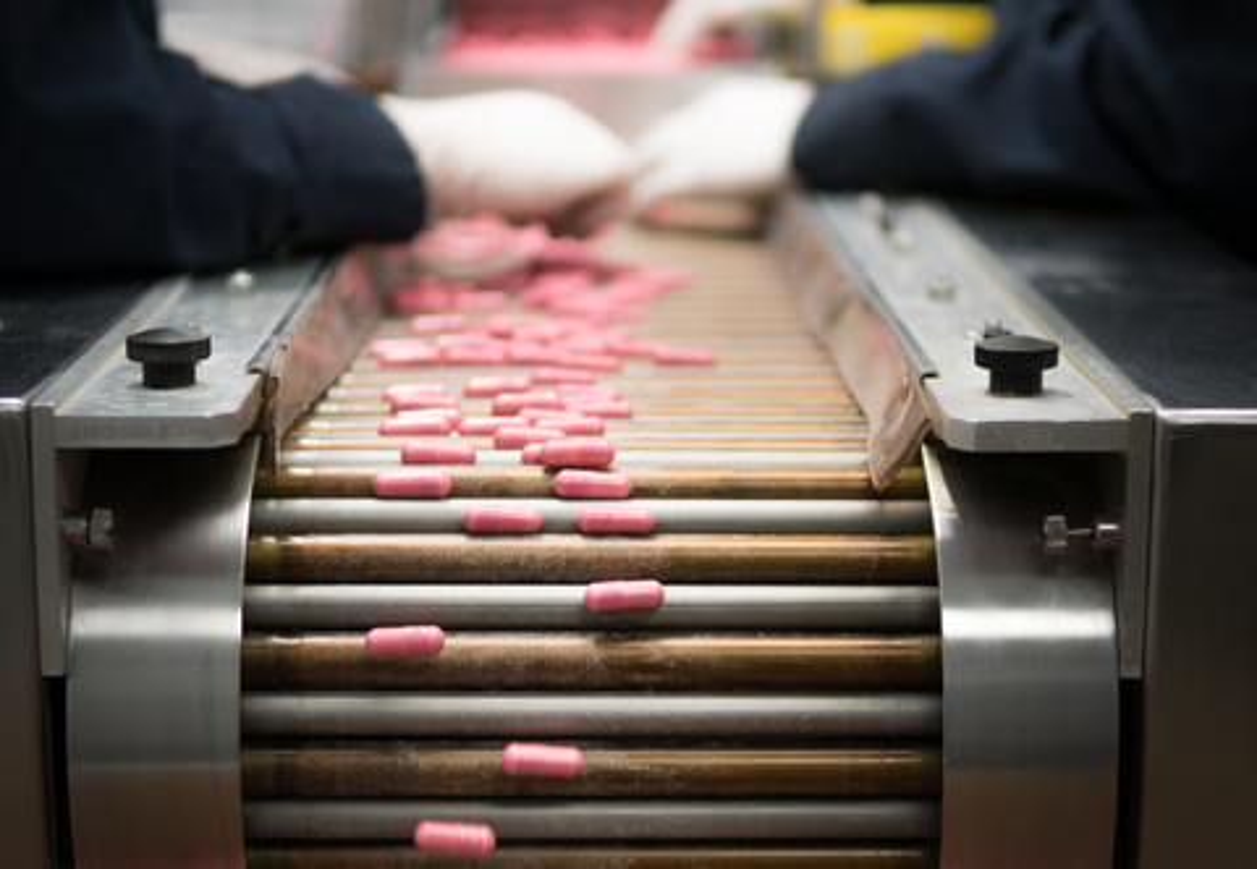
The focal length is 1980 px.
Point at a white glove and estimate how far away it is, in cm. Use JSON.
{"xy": [514, 158], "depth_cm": 89.6}
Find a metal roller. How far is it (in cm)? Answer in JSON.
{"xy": [580, 619], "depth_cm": 60.2}
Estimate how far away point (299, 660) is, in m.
0.59
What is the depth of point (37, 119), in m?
0.70
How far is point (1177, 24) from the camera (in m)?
0.84
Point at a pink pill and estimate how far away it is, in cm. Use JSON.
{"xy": [543, 760], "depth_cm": 58.5}
